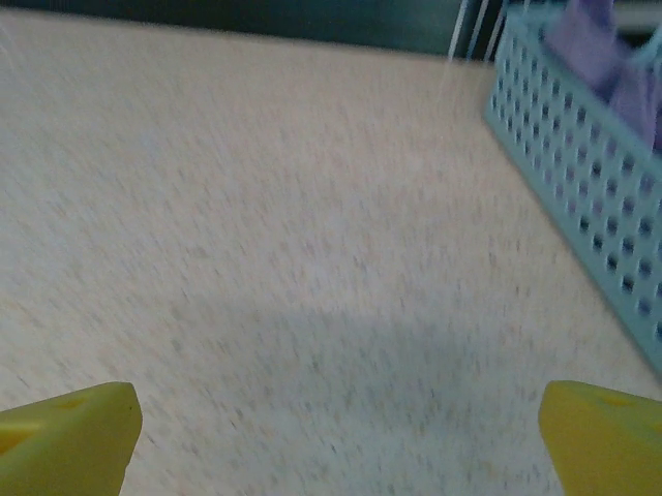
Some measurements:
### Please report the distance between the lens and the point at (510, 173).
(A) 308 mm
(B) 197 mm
A

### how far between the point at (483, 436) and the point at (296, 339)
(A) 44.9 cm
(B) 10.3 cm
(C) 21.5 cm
B

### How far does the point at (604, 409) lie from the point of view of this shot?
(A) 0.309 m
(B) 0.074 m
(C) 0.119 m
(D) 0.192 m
B

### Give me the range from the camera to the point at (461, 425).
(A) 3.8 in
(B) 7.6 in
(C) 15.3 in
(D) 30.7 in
B

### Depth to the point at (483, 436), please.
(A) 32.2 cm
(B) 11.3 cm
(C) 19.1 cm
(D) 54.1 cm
C

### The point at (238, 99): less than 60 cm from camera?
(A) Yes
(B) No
A

